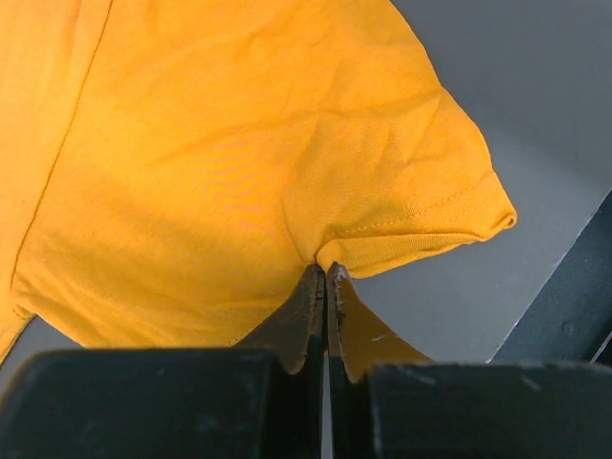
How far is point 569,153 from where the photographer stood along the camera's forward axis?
14.7 cm

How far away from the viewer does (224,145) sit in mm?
150

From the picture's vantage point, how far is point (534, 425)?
0.098 feet

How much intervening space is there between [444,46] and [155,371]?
0.15 m

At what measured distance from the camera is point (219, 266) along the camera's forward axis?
0.15 m

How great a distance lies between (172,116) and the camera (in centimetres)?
15.3

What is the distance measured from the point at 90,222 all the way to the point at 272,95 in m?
0.08

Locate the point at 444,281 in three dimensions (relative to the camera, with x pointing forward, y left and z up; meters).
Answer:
(0.150, -0.049, -0.018)

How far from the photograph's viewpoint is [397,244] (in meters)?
0.14

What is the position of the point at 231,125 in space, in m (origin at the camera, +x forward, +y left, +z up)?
(0.151, 0.026, 0.037)

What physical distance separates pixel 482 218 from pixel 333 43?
0.261ft

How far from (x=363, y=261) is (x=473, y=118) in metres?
0.07

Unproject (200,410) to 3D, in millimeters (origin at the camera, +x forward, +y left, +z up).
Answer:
(32, 8, -13)

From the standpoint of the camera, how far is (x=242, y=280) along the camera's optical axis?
0.15m

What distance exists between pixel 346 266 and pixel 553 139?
8.7cm

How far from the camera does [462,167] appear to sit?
14.0cm

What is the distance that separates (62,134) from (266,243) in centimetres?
8.4

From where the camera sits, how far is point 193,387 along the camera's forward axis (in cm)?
3.3
